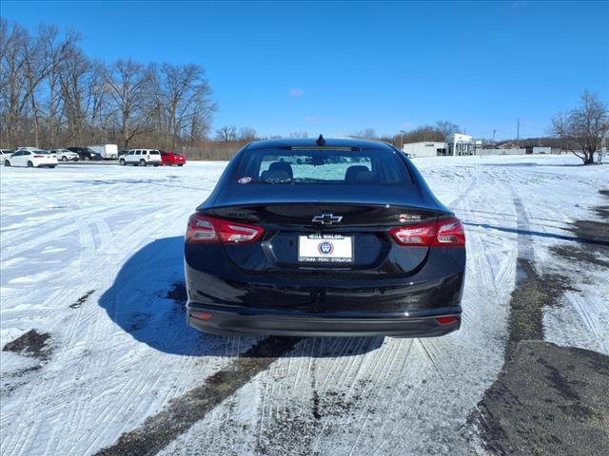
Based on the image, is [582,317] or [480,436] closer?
[480,436]

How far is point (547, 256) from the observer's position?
5.93m

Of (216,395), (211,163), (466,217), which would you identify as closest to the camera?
(216,395)

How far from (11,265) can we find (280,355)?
4069mm

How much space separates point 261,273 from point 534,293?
333cm

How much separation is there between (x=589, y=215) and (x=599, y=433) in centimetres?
916

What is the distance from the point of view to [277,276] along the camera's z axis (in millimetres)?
2393

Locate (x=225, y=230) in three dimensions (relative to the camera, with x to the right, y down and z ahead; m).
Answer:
(-0.45, 0.01, 2.47)

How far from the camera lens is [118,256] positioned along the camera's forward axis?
5.71 meters

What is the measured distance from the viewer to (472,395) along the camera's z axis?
8.49ft

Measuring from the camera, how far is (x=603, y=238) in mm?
7137

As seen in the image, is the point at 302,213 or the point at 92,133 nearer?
the point at 302,213

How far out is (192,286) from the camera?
101 inches

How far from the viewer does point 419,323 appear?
7.98 ft

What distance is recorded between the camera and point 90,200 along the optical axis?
1152 centimetres

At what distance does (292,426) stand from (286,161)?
190cm

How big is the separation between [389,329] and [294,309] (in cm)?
55

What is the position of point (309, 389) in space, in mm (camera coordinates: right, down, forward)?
(33, 1011, 2668)

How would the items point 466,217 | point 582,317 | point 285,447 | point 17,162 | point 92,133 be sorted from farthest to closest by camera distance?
1. point 92,133
2. point 17,162
3. point 466,217
4. point 582,317
5. point 285,447

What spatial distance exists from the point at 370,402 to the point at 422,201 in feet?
4.09

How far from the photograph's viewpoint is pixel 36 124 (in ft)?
220

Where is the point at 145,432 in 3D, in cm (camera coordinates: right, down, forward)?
(-84, 108, 224)
